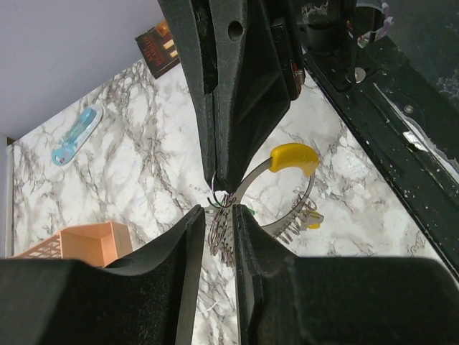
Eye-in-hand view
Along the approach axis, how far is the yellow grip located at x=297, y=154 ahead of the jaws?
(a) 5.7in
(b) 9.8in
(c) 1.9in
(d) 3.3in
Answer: c
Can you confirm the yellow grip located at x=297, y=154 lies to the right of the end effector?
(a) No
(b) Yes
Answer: b
